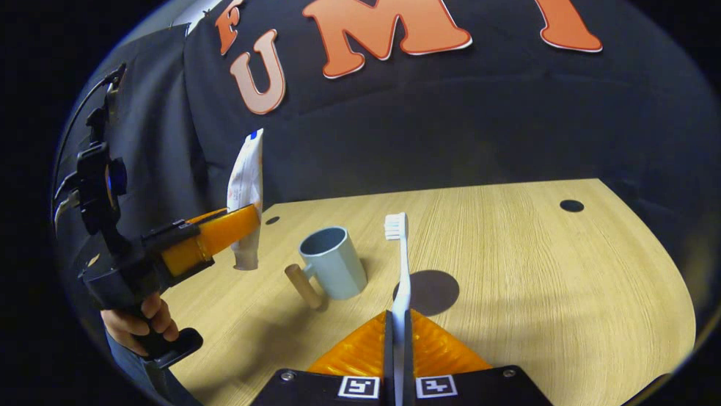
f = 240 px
Out of pixel (431, 184) and pixel (455, 274), the one further from the camera is pixel (431, 184).
distance from pixel (581, 153) to pixel (455, 274) is roughly 40.7 centimetres
Measured from the camera, the closer of pixel (212, 299) and pixel (475, 151) is pixel (212, 299).
Comparing pixel (384, 137) with pixel (581, 153), the object at greater depth is pixel (384, 137).
Measured from the camera, pixel (517, 137) is 38.7 centimetres away.
